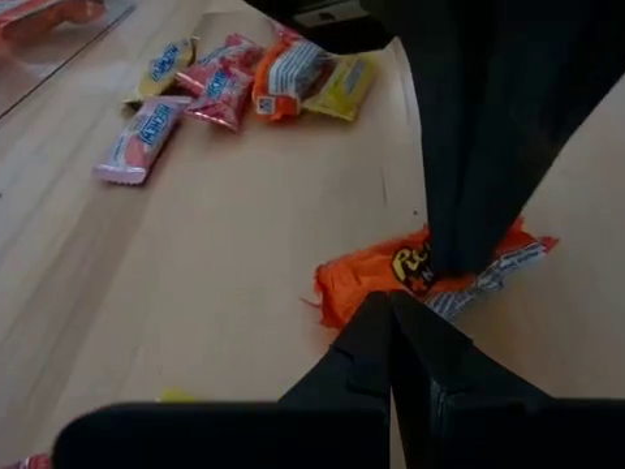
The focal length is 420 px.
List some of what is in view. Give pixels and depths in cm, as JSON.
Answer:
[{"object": "orange wrapped candy", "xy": [382, 269], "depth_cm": 11.4}]

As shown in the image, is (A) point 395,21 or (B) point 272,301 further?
(B) point 272,301

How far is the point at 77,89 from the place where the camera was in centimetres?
25.7

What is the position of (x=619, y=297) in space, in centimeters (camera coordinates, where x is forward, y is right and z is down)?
(12.3, 9.5, 2.0)

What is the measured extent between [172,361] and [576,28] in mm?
133

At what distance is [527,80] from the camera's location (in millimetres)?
89

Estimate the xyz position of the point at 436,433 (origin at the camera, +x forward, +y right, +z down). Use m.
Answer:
(0.063, 0.019, 0.030)

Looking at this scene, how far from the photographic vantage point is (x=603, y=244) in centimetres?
13.7

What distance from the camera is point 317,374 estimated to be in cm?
6.4

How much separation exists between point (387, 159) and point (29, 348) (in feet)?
0.48

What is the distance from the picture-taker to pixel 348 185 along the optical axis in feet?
0.56

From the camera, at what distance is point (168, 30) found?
1.002ft

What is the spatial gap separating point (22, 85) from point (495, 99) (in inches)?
11.10

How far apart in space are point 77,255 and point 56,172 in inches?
2.37

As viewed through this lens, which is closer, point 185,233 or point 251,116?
point 185,233

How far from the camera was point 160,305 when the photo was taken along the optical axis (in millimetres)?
142

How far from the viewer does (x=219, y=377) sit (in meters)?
0.12

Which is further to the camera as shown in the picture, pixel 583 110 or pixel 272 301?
pixel 272 301
